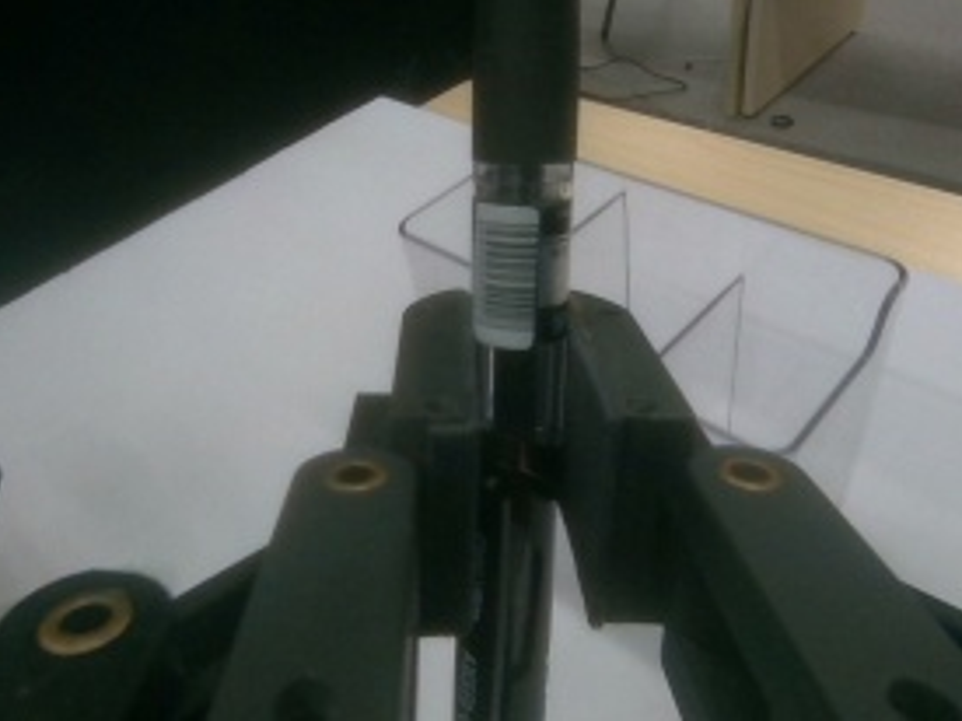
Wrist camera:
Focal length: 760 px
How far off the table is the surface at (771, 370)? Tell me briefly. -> It's 5.2 cm up.
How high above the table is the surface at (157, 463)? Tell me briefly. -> Its height is 0.0 cm.
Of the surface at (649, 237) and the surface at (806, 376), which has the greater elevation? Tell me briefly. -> The surface at (649, 237) is higher.
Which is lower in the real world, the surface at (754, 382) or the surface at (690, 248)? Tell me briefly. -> It's the surface at (754, 382).
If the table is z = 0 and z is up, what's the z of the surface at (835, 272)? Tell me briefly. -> It's 9.4 cm up.
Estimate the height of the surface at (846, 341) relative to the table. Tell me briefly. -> It's 7.4 cm up.
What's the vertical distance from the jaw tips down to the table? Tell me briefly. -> The tips are 15.4 cm up.
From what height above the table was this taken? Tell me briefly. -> The camera is at 23.1 cm.
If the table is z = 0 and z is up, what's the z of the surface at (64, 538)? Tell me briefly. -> It's 0.0 cm up.
